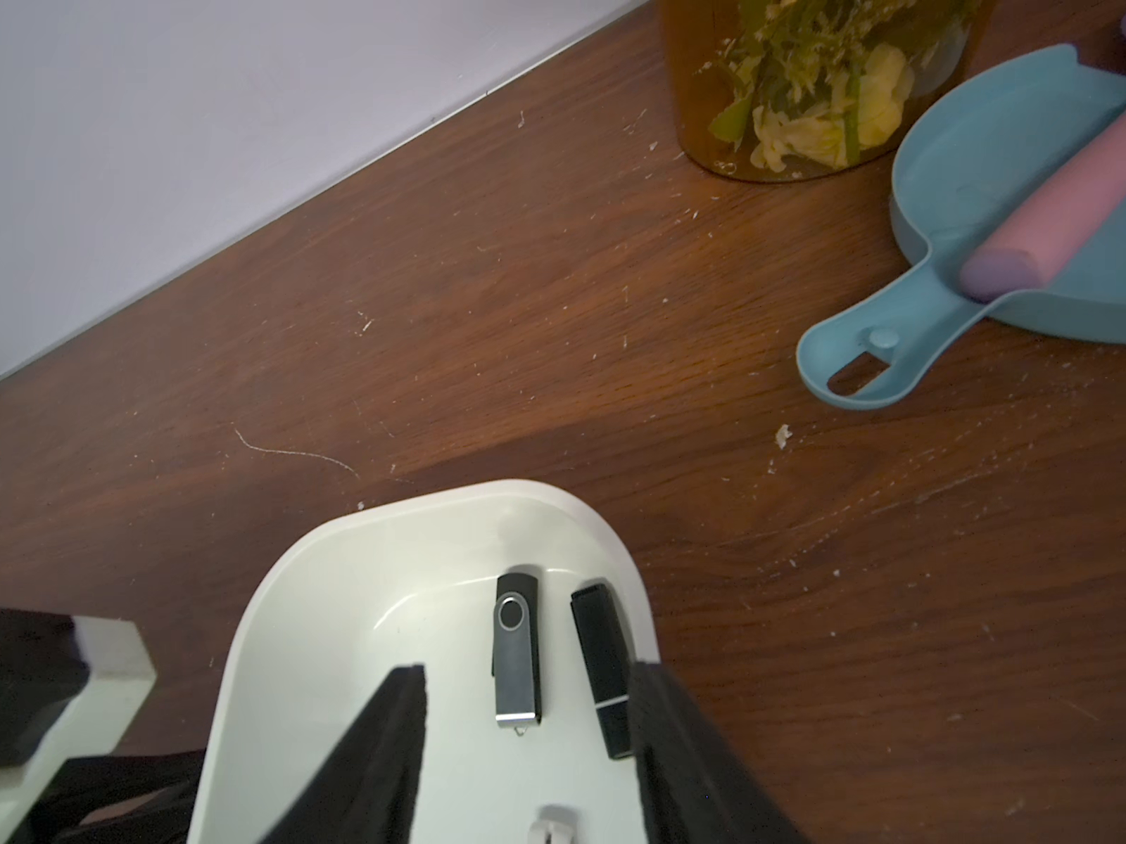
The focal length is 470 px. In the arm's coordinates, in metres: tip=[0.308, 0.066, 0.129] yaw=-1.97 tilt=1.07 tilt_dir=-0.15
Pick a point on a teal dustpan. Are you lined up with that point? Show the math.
Teal dustpan: pixel (1003, 130)
Going straight down, the gripper lands at: (634, 716)
Offset right in the image: about 0.203 m
Offset up in the image: about 0.219 m
Image right, in the arm's axes = (cos(yaw), sin(yaw)) = (cos(-1.97), sin(-1.97)) = (-0.389, -0.921)
Image up, in the arm's axes = (-sin(yaw), cos(yaw)) = (0.921, -0.389)
Move = offset right * image right + offset up * image up = 0.203 * (-0.389, -0.921) + 0.219 * (0.921, -0.389) = (0.123, -0.272) m
Target = tip + move = (0.308, 0.066) + (0.123, -0.272) = (0.431, -0.206) m
Distance to move = sqrt(0.123^2 + (-0.272)^2) = 0.299 m
Lined up (within 0.02 m)? 0.299 >= 0.02, so no
